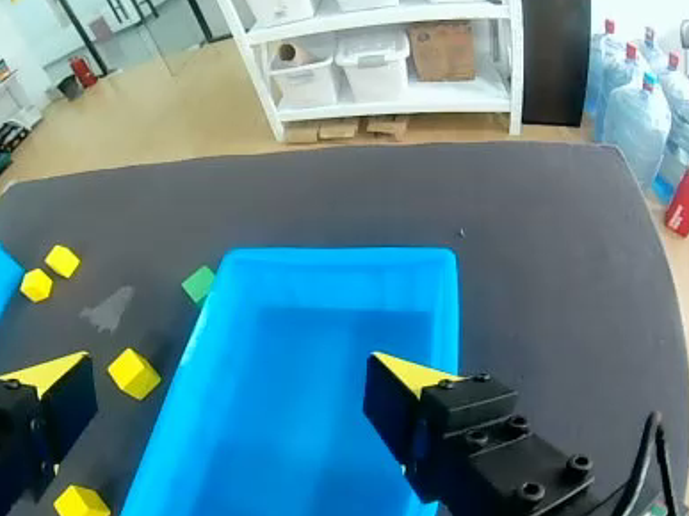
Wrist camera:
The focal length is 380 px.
I want to know how far point x=2, y=109 is from point x=31, y=255. [mm] Leave out the unit.
Answer:
4572
Does point x=207, y=161 lie farther from the camera than point x=415, y=121? Write 1 for yes and 0 for no.
Answer:
0
How far is point x=11, y=335 from me, looking through this camera in mm? Leave out the unit.
Answer:
354
I'd like the distance from the camera to point x=567, y=193. [mm] Leave out the unit.
Answer:
336
